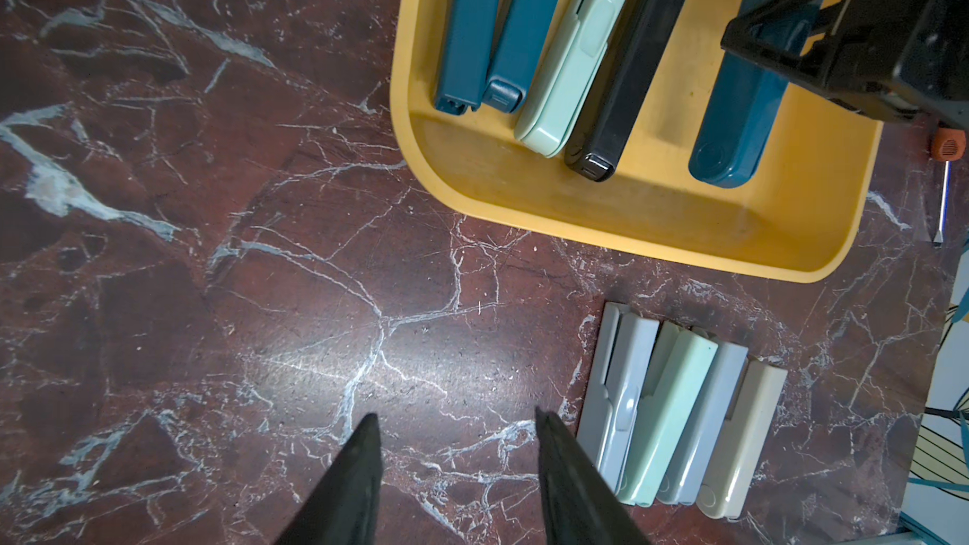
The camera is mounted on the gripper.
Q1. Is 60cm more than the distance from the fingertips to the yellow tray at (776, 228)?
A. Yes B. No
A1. A

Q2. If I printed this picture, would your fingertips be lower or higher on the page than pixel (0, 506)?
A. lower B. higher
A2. B

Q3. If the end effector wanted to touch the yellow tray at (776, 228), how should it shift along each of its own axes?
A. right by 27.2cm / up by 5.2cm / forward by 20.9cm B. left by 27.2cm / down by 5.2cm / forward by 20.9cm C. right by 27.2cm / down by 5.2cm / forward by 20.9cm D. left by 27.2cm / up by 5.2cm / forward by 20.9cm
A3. C

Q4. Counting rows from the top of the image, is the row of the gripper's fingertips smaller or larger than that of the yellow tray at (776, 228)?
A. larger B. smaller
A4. A

